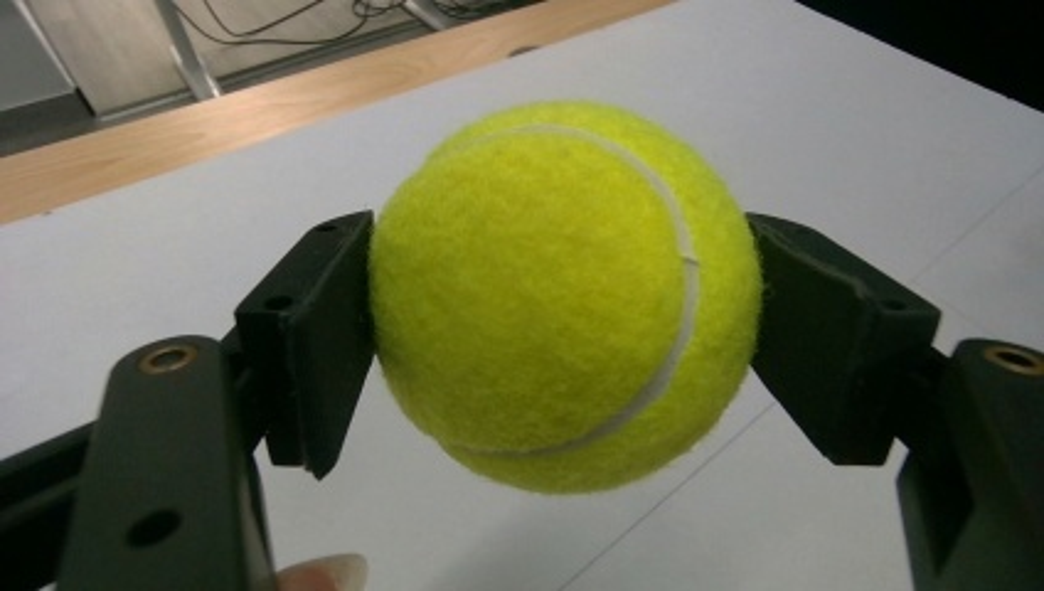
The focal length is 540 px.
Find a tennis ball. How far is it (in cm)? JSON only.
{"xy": [567, 279], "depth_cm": 7.9}
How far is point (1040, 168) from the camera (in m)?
0.355
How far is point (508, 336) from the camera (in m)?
0.081
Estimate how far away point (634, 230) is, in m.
0.079
